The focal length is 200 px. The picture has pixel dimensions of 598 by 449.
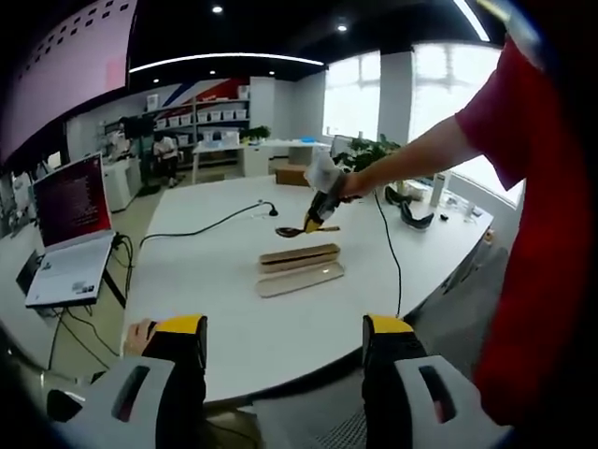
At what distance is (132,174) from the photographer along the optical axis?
3.039 metres

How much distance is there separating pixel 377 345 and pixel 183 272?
53.8 centimetres

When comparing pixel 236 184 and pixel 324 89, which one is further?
pixel 324 89

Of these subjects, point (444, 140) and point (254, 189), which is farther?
point (254, 189)

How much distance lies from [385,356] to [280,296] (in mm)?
397

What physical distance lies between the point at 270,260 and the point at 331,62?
508.3 centimetres

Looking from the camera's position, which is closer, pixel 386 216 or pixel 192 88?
pixel 386 216

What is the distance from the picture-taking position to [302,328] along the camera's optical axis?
1.196 ft

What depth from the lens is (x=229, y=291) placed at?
443 millimetres

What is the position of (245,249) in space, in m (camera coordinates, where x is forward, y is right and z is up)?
(0.595, -0.149, -0.072)

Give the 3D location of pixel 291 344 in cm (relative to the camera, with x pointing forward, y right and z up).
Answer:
(33.2, -0.3, -22.8)

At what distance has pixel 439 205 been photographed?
1.074 m

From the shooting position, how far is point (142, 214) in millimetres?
2481

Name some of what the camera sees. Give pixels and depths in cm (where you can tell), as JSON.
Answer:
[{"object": "dark wooden spoon", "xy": [296, 232], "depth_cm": 51.9}, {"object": "black cable", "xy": [206, 227]}, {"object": "open laptop", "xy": [69, 234]}, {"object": "long wooden cutlery case", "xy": [299, 256], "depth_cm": 55.6}, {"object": "white round table", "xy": [215, 281], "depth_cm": 46.7}]

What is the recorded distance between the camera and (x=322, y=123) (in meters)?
4.389

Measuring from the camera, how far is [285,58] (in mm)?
3271

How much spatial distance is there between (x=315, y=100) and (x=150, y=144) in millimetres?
4176

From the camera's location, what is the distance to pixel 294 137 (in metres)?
5.737
